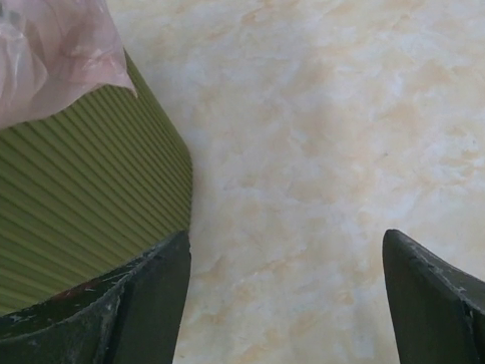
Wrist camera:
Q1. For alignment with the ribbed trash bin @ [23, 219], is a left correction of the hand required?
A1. yes

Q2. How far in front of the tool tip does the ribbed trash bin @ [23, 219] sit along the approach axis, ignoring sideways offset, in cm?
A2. 0.8 centimetres

